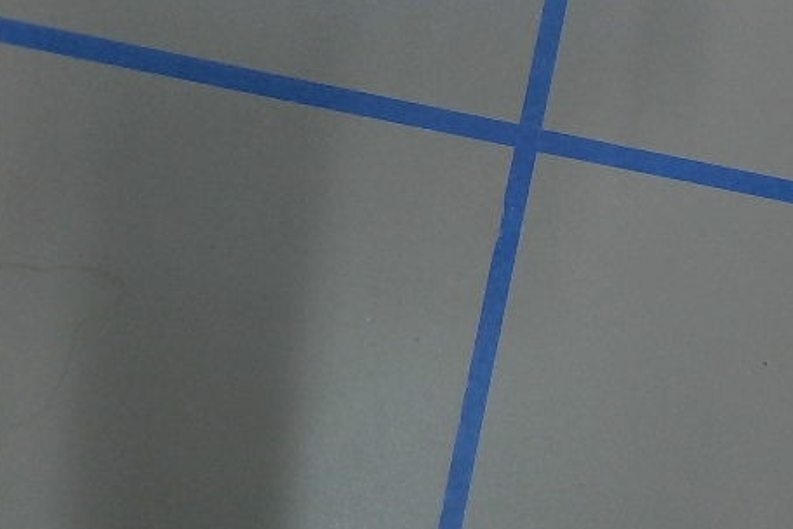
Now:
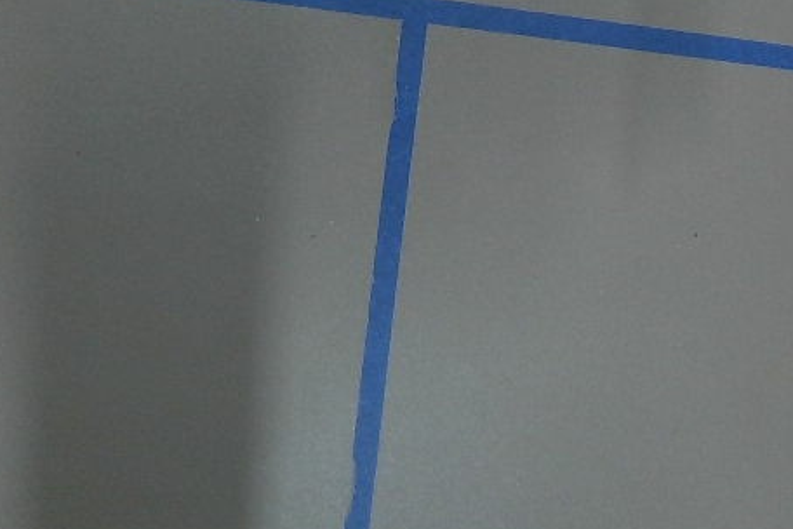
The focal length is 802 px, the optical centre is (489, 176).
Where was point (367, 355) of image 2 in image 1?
[456, 454]
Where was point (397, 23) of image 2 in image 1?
[509, 150]
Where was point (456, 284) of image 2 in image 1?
[543, 393]
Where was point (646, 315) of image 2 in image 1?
[714, 434]
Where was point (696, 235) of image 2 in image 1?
[765, 363]
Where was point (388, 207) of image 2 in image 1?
[487, 318]
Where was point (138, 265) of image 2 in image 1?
[255, 355]
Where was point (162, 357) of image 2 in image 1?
[268, 443]
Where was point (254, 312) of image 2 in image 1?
[356, 406]
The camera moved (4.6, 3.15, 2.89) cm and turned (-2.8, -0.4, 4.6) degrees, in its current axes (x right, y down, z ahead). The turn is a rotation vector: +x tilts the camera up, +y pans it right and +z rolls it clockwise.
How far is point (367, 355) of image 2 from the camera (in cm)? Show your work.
In image 1: (456, 454)
Lens distortion: small
Corrected for the turn = (456, 454) rotated by (2.8, 0.4, -4.6) degrees = (483, 412)
Disparity in x = 483 - 367 = 116 px
Pixels from centre = 483 - 489 = -6 px
Depth = (focal length * move right - pixels from centre * move ahead) / disparity = (802 * 4.6 - (-6) * 2.89) / 116 = (3689.2 - (-17.34)) / 116 = 3706.54 / 116 = 32.0 cm
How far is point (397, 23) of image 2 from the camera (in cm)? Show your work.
In image 1: (509, 150)
Lens distortion: small
Corrected for the turn = (509, 150) rotated by (2.8, 0.4, -4.6) degrees = (511, 109)
Disparity in x = 511 - 397 = 114 px
Pixels from centre = 511 - 489 = 22 px
Depth = (focal length * move right - pixels from centre * move ahead) / disparity = (802 * 4.6 - 22 * 2.89) / 114 = (3689.2 - 63.58) / 114 = 3625.62 / 114 = 31.8 cm
